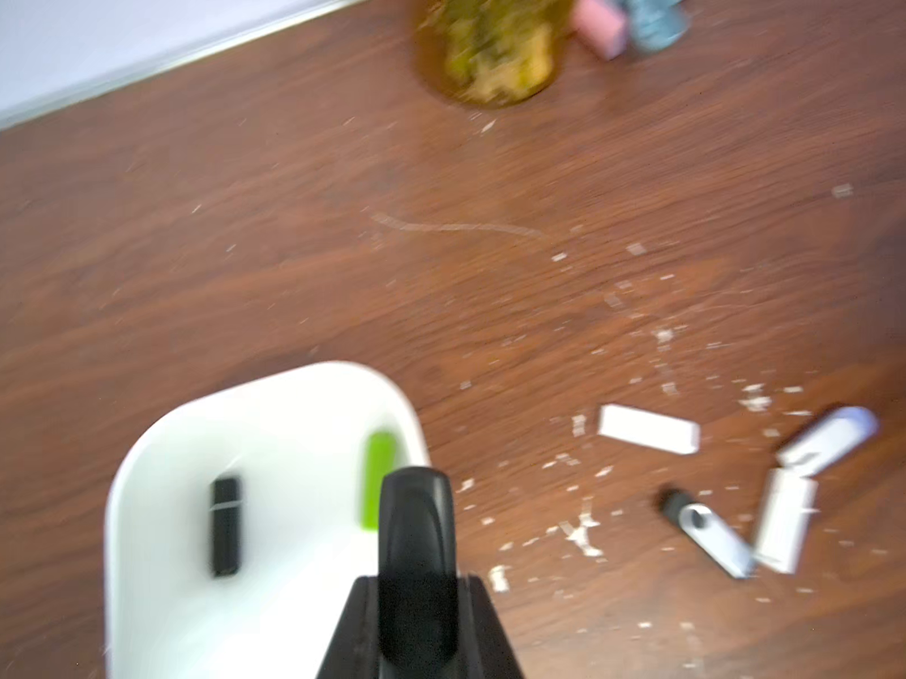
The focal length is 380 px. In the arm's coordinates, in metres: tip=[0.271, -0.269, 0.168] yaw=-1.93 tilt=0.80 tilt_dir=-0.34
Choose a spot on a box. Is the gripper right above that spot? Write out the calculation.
Box: pixel (292, 376)
Where the gripper would land: (423, 576)
Error right in the image ≈ -0.077 m
Error up in the image ≈ 0.079 m
Image right, in the arm's axes = (cos(yaw), sin(yaw)) = (cos(-1.93), sin(-1.93)) = (-0.352, -0.936)
Image up, in the arm's axes = (-sin(yaw), cos(yaw)) = (0.936, -0.352)
Move = error right × image right + error up × image up = -0.077 × (-0.352, -0.936) + 0.079 × (0.936, -0.352) = (0.101, 0.044) m
New position = tip + move = (0.271, -0.269) + (0.101, 0.044) = (0.372, -0.225) m
Length of the move = √(0.101² + 0.044²) = 0.110 m
Lined up (within 0.02 m)? 0.110 ≥ 0.02, so no
